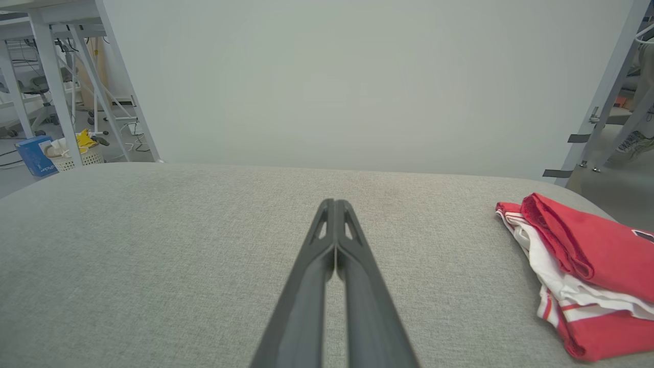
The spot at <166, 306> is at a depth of 22.9 centimetres.
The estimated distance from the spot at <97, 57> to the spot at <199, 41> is 269.1 centimetres.
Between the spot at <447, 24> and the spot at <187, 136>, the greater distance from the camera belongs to the spot at <187, 136>.
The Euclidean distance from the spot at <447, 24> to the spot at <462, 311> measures 53.4 centimetres.
